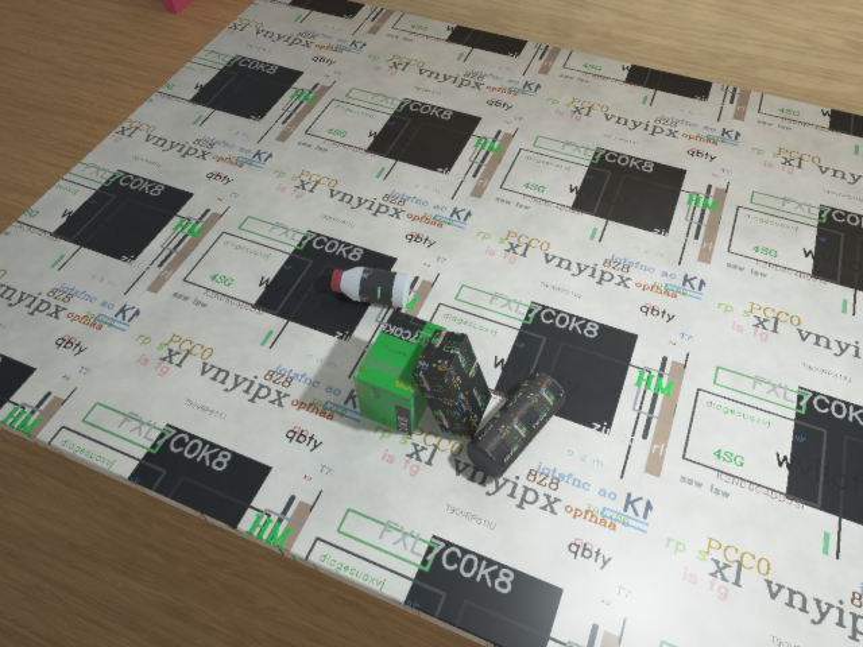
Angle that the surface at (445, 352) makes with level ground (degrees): 19
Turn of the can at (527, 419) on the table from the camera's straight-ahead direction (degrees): 41
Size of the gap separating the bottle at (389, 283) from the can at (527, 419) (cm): 19.9
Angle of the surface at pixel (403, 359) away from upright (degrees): 90
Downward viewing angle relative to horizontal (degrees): 54
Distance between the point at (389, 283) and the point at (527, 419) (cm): 26.8
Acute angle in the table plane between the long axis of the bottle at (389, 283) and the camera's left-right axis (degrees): 11
